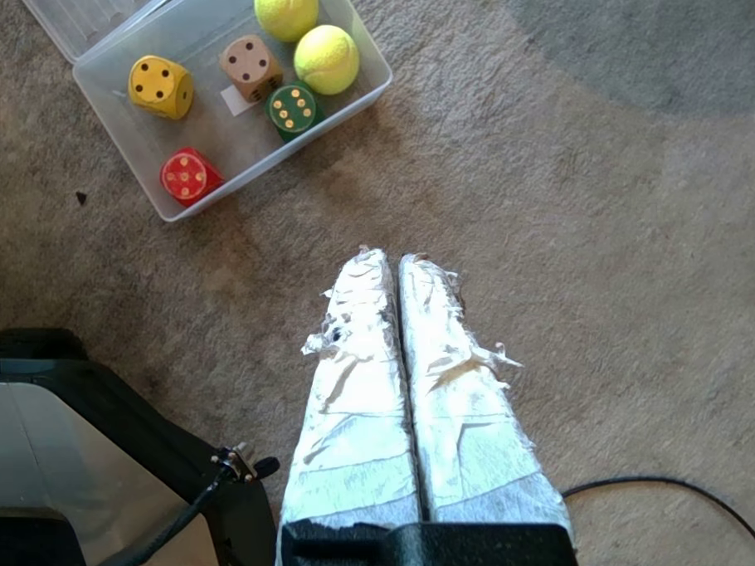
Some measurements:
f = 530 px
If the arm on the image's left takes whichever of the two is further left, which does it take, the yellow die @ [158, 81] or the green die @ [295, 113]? The yellow die
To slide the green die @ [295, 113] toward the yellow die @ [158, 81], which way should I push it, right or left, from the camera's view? Left
